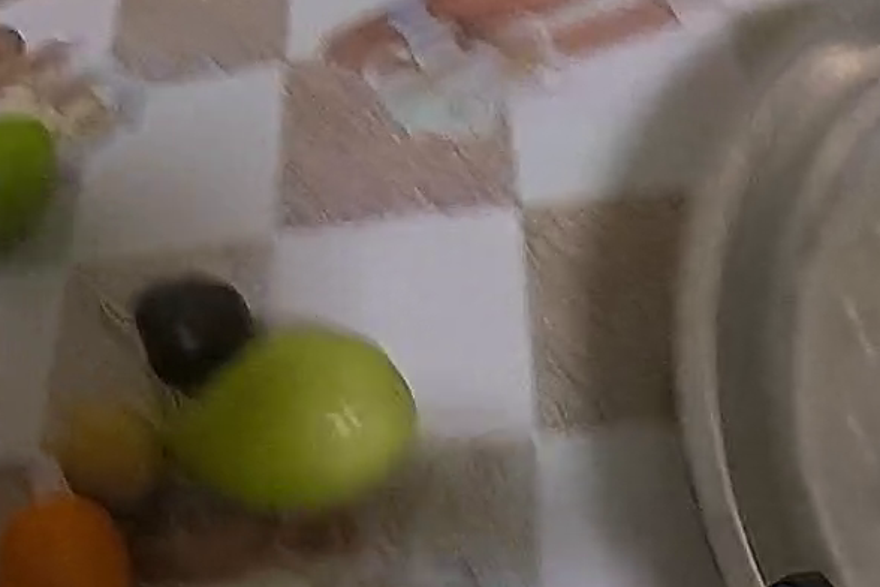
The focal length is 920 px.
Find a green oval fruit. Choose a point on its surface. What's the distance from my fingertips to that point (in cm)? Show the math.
Where the fingertips would meet: pixel (366, 570), depth ≈ 12.9 cm
Green oval fruit: pixel (309, 420), depth ≈ 18.4 cm
Forward = object depth − fingertip depth = 18.4 − 12.9 = 5.5 cm
Right of the fingertips ≈ -1.1 cm
Down from the fingertips ≈ -1.6 cm
Total distance = √(forward² + right² + down²) = √(5.5² + (-1.1)² + (-1.6)²) = 5.8 cm
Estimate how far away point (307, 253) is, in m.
0.24
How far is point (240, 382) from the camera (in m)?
0.19
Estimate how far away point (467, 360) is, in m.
0.22
